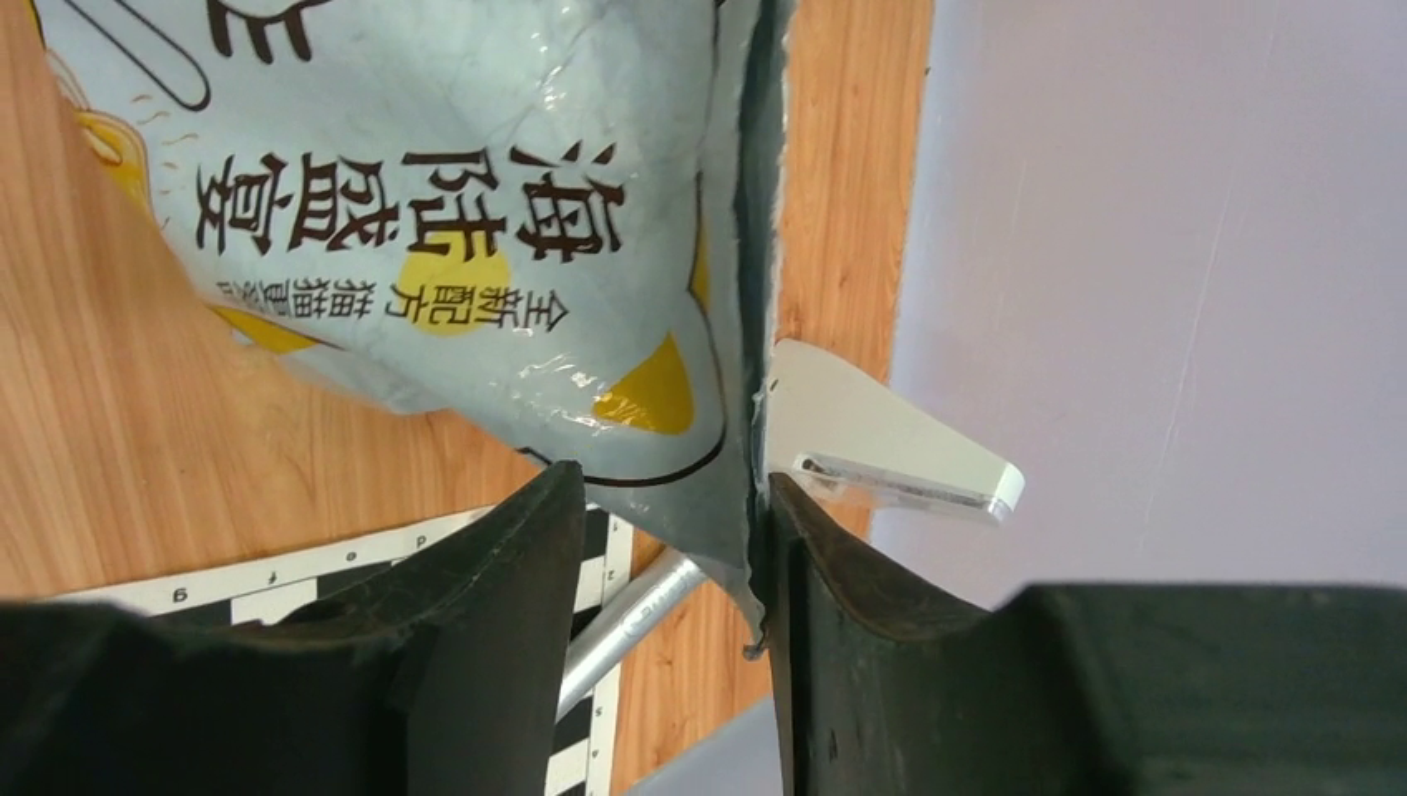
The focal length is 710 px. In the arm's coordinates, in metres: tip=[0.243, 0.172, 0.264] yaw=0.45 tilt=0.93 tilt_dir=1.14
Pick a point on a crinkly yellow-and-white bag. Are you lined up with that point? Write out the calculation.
Crinkly yellow-and-white bag: at (427, 174)
Spot straight below the gripper: (659, 476)
Gap right in the picture ≈ -0.019 m
Gap up in the picture ≈ 0.061 m
Picture right, in the arm's axes = (cos(yaw), sin(yaw)) = (cos(0.45), sin(0.45)) = (0.900, 0.435)
Picture up, in the arm's axes = (-sin(yaw), cos(yaw)) = (-0.435, 0.900)
Move = gap right * picture right + gap up * picture up = -0.019 * (0.900, 0.435) + 0.061 * (-0.435, 0.900) = (-0.044, 0.047) m
New position = tip + move = (0.243, 0.172) + (-0.044, 0.047) = (0.199, 0.219) m
Length of the move = sqrt((-0.044)^2 + 0.047^2) = 0.064 m
Lined up (within 0.02 m)? 0.064 >= 0.02, so no
